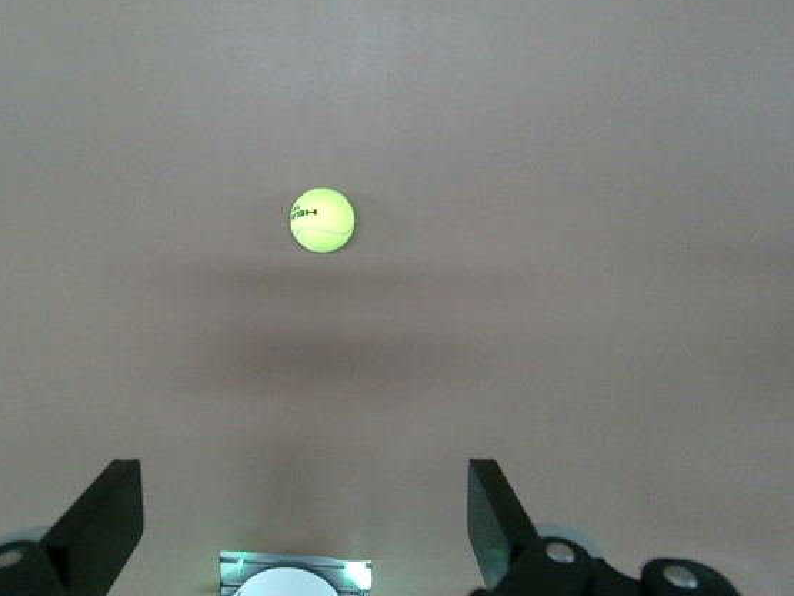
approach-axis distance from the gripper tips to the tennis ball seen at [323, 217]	38.8 cm
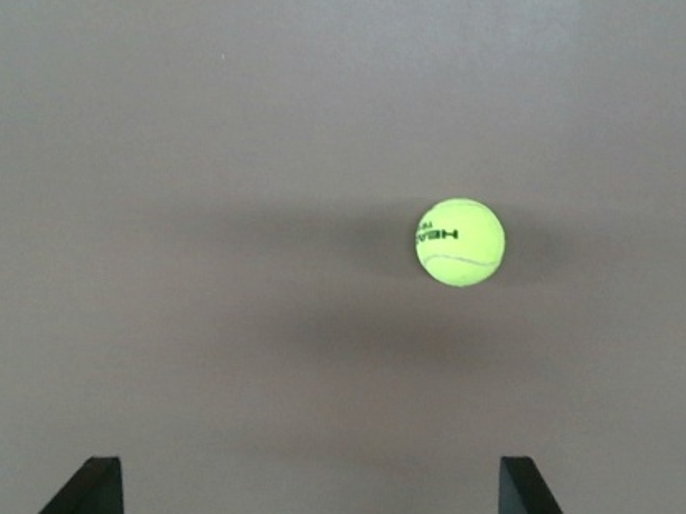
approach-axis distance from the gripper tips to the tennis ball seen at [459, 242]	29.1 cm
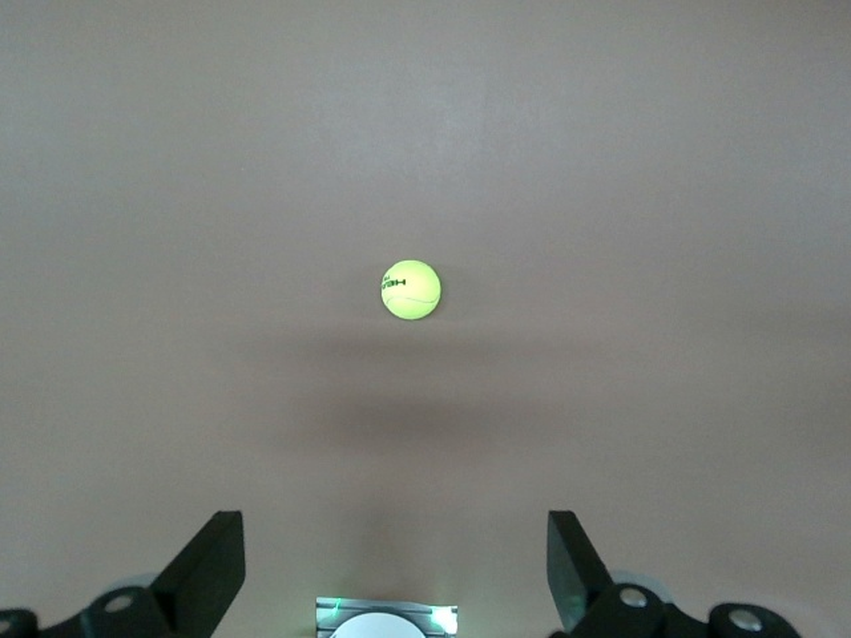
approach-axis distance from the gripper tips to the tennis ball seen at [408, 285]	39.1 cm
